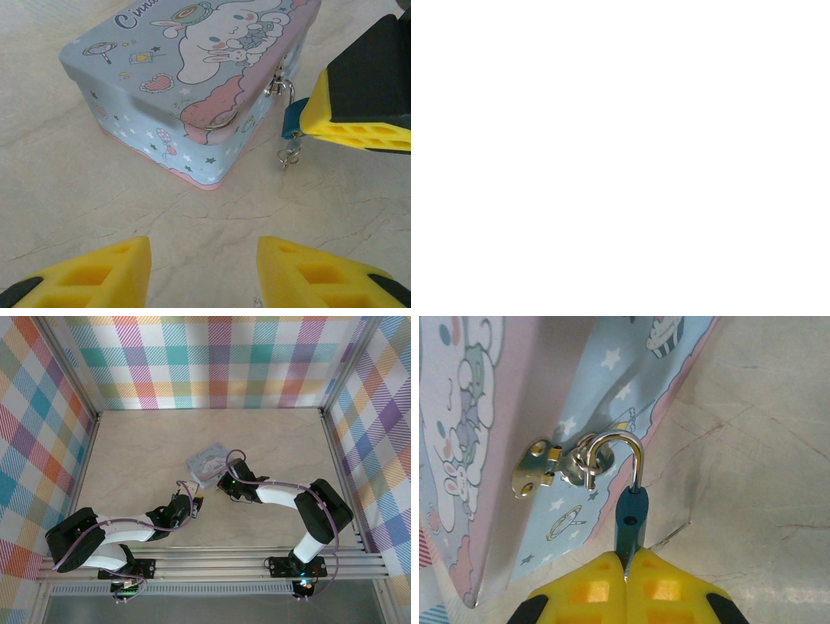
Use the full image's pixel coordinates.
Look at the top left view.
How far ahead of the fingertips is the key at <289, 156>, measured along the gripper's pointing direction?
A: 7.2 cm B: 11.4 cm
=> B
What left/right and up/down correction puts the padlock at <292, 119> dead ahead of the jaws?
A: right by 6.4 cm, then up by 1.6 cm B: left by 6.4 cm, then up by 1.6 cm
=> A
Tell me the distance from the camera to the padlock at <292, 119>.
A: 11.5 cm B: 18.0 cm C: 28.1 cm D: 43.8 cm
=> B
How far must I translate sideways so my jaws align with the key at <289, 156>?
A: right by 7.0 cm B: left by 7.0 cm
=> A
